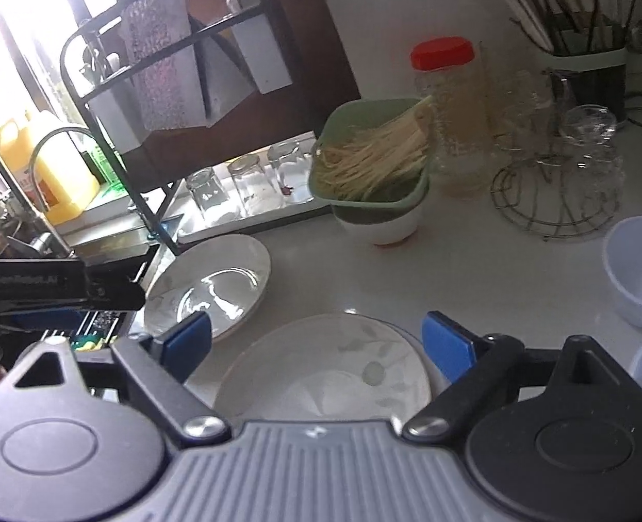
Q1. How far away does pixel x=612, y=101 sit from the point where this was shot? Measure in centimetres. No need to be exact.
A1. Roughly 41 centimetres from the viewpoint.

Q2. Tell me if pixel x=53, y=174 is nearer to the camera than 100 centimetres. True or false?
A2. True

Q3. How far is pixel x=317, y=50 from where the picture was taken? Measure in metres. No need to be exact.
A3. Its depth is about 0.45 metres.

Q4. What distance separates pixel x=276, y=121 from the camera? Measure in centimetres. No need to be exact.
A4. Depth: 48 centimetres.

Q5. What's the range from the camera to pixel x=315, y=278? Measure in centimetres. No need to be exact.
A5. 45 centimetres.

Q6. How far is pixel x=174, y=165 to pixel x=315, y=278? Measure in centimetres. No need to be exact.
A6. Roughly 30 centimetres in a straight line.

